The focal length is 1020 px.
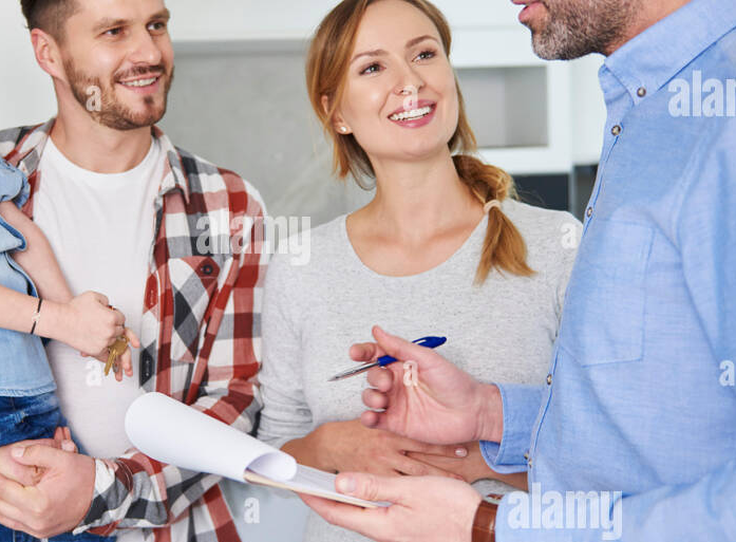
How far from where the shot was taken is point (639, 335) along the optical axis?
99cm

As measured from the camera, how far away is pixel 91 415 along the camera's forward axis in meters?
1.49

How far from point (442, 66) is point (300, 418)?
0.59 metres

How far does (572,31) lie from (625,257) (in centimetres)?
26

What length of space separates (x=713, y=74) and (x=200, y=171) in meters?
0.85

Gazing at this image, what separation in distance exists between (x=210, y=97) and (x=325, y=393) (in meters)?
2.16

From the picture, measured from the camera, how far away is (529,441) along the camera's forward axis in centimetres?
135

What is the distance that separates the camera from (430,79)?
156 centimetres

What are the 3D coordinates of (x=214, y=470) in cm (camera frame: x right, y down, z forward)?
(-16, 21, 108)

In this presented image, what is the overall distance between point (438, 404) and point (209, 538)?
0.49m

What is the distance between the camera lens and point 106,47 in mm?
1444

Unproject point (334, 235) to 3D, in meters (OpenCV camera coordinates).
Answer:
(-0.05, -0.06, 1.60)

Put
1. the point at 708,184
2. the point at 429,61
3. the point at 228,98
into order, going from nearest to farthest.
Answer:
the point at 708,184 → the point at 429,61 → the point at 228,98

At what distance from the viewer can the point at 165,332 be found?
152cm

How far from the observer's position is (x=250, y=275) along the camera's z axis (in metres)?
1.61

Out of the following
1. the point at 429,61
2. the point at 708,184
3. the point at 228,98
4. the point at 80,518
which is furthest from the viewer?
the point at 228,98

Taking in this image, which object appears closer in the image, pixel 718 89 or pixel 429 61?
pixel 718 89

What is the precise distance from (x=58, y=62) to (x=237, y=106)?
6.68 feet

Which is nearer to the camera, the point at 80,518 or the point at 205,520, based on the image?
the point at 80,518

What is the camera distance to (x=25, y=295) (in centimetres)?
130

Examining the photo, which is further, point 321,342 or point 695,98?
point 321,342

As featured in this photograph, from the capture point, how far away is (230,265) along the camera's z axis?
1.58m

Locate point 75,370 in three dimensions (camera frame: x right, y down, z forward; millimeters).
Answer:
(-442, 150, 1500)
